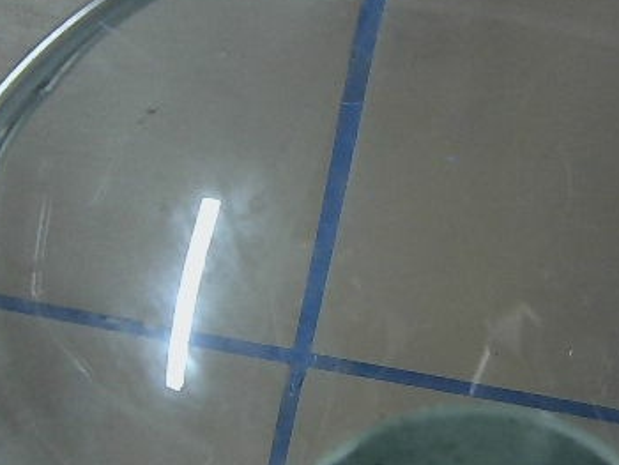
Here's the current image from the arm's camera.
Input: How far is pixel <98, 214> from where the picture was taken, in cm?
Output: roughly 40 centimeters
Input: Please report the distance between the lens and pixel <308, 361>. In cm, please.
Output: roughly 46 centimeters
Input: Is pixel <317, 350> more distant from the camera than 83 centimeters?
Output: no
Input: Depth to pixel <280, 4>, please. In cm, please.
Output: roughly 36 centimeters
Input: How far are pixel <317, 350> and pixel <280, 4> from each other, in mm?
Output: roughly 190 millimeters
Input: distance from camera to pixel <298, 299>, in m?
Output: roughly 0.44 meters
